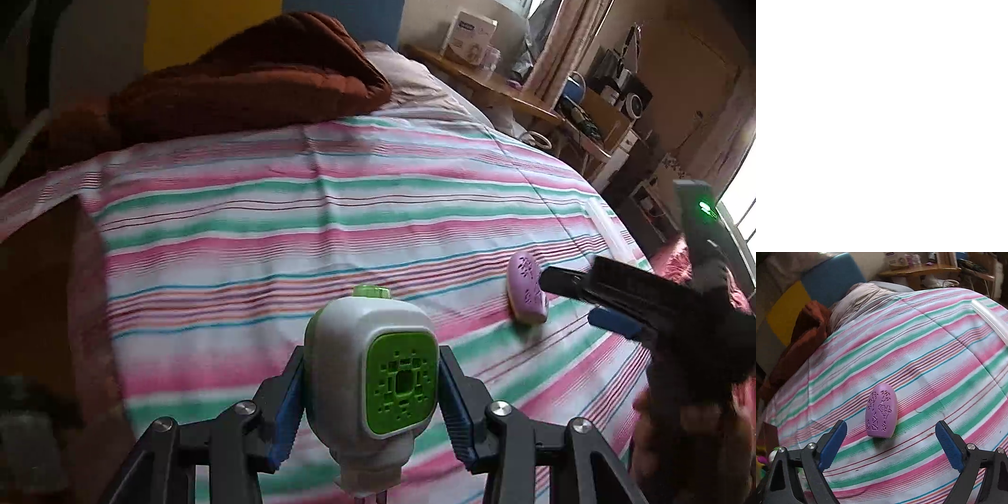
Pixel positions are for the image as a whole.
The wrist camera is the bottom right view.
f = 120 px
For this photo, is the grey pillow near (x=864, y=300) or the spot at (x=953, y=338) closer to the camera? Use a full sentence. -> Of the two, the grey pillow near (x=864, y=300) and the spot at (x=953, y=338), the one nearest the camera is the spot at (x=953, y=338).
Which is farther away in this picture, the spot at (x=863, y=296) or the spot at (x=924, y=392)? Use a full sentence. -> Of the spot at (x=863, y=296) and the spot at (x=924, y=392), the one sitting further away is the spot at (x=863, y=296).
Along the viewing direction, how far away is the spot at (x=881, y=461), in centimeters? Use a full sentence. -> In this image, the depth of the spot at (x=881, y=461) is roughly 12.7 cm.
Is the spot at (x=956, y=425) less than 5.3 cm away from where the picture was taken? -> No.
Let me know the depth of the spot at (x=915, y=417). Use centimeters. Use a full sentence. -> The spot at (x=915, y=417) sits 14.4 cm from the camera.
Depth of the spot at (x=981, y=402) from the viewer, in centimeters? Use a full sentence. -> Relative to the camera, the spot at (x=981, y=402) sits at a depth of 11.6 cm.
Let me check the distance from the grey pillow near (x=864, y=300) to the spot at (x=981, y=402). Use centimeters. Use a full sentence. -> Taking depth into account, the grey pillow near (x=864, y=300) and the spot at (x=981, y=402) are 48.0 cm apart.
